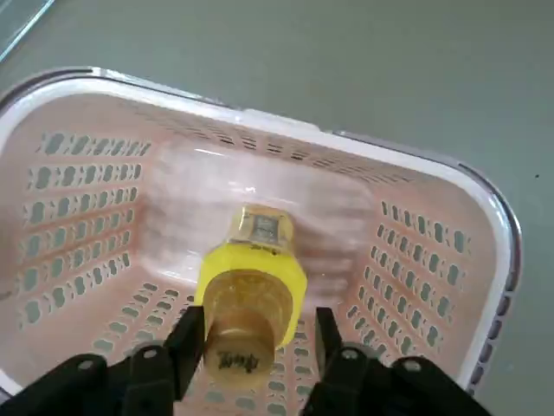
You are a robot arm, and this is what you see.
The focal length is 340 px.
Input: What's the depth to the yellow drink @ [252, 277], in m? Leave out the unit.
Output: 0.170
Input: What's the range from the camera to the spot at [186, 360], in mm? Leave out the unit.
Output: 120
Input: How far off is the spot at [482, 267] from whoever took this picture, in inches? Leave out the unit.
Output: 7.6
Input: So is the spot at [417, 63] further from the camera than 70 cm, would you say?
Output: Nope
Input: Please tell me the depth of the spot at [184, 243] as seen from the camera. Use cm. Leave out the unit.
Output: 35.2
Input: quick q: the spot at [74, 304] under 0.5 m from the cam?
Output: Yep
